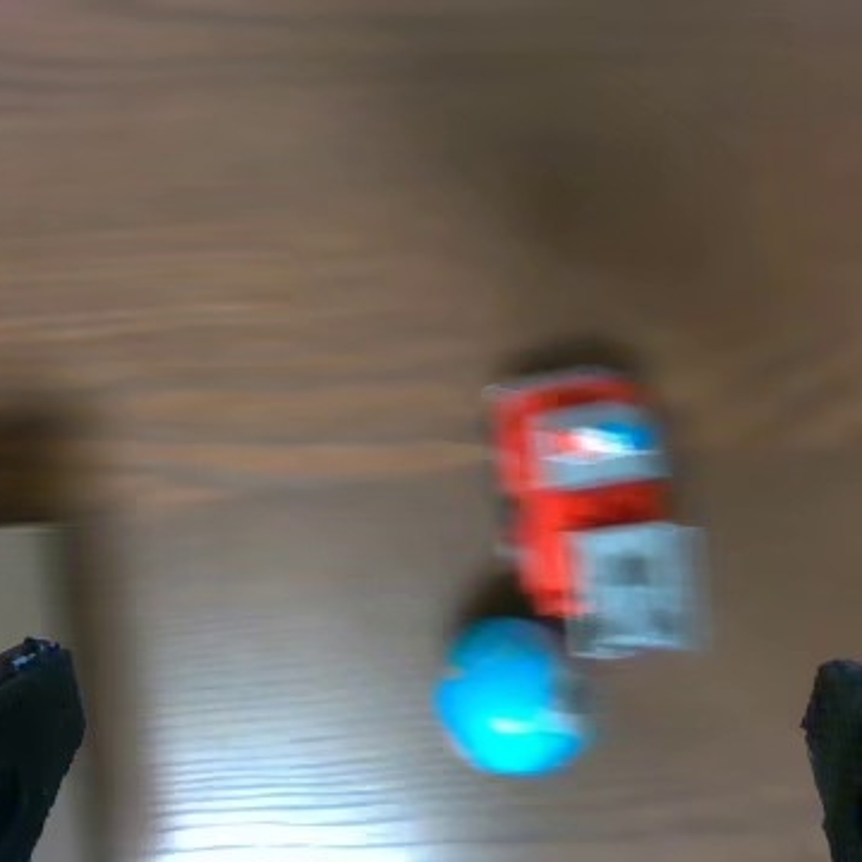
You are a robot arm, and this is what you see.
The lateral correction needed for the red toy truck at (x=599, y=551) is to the right.
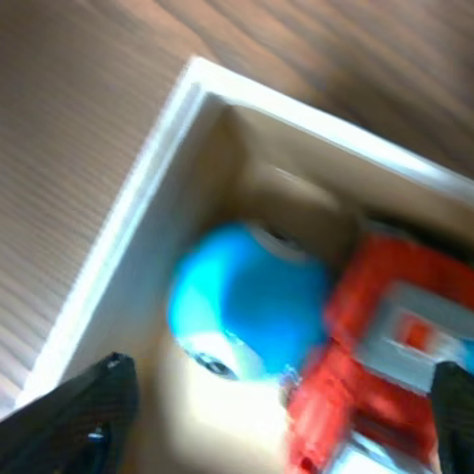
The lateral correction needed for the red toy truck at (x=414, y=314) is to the right.
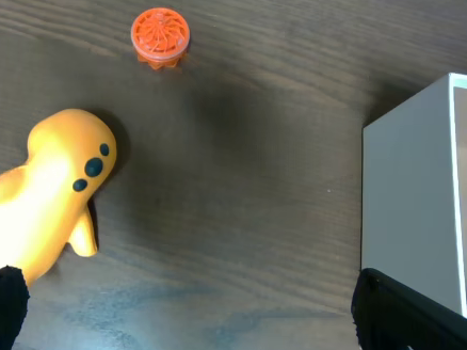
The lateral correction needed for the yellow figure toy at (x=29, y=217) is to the left.
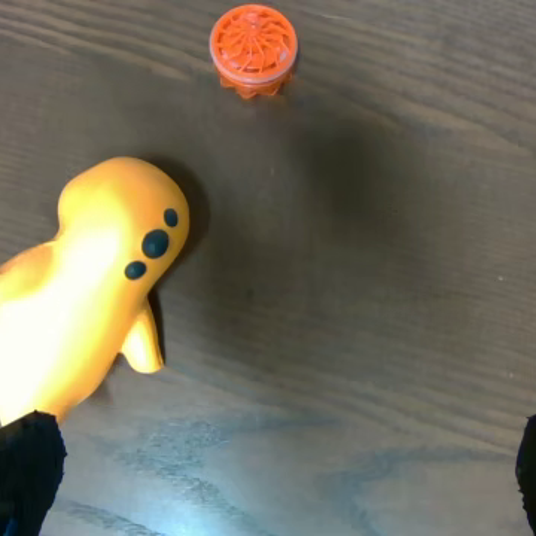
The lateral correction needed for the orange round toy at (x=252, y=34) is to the left.
